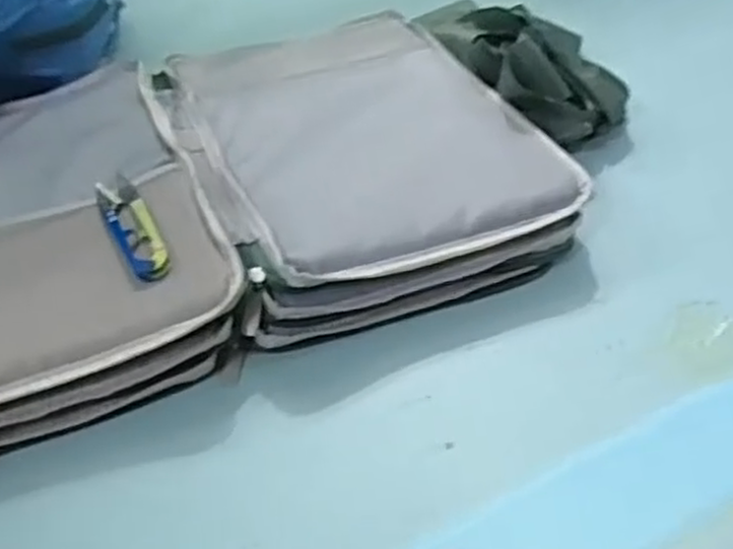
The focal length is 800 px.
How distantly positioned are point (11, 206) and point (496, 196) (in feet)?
1.085

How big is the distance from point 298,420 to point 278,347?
5.3 centimetres

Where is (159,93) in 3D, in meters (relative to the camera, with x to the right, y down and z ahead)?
(-0.159, -0.139, 0.613)

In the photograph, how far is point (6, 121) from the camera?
24.43 inches

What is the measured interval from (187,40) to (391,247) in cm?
40.0

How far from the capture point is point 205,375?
0.475 m

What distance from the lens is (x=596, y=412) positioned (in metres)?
0.452

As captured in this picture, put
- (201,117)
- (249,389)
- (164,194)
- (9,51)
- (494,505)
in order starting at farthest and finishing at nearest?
(9,51) > (201,117) > (164,194) > (249,389) > (494,505)

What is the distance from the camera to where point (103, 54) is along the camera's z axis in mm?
731

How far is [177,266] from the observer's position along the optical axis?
1.574 ft

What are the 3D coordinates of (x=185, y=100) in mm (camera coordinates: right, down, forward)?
(-138, -133, 607)

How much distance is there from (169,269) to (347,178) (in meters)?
0.144

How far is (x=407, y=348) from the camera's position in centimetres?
49.1

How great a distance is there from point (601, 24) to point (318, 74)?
32.3 cm

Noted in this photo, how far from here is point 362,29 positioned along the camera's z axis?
27.30 inches

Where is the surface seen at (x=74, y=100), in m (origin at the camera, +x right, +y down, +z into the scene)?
(-0.230, -0.137, 0.625)

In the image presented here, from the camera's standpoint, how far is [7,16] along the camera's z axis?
0.639 meters

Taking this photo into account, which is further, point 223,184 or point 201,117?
point 201,117

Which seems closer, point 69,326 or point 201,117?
point 69,326

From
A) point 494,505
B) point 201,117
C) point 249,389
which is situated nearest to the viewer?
point 494,505

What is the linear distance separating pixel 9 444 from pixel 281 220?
20.7 cm

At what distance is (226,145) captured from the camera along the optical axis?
0.577 meters

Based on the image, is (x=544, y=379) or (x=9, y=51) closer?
(x=544, y=379)
